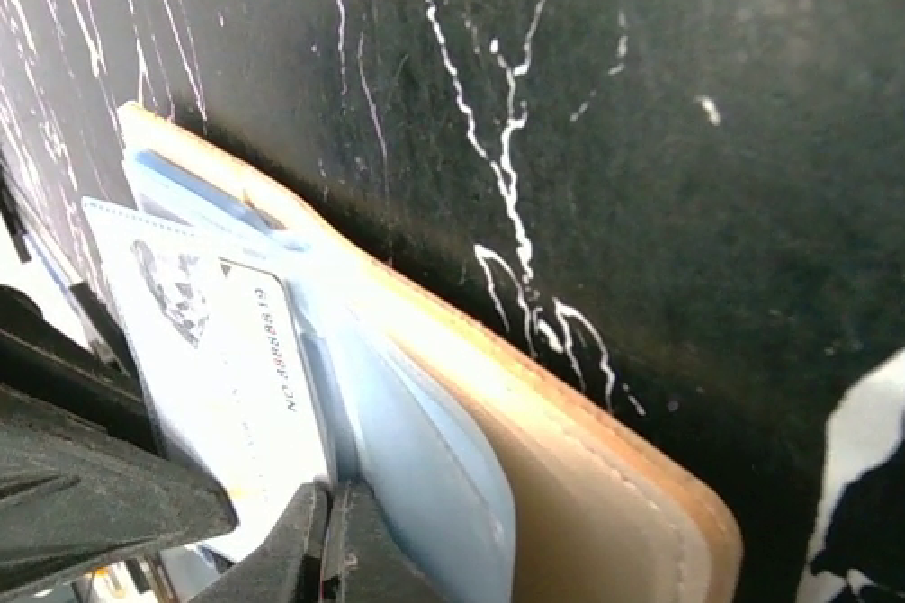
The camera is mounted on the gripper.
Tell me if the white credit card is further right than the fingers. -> No.
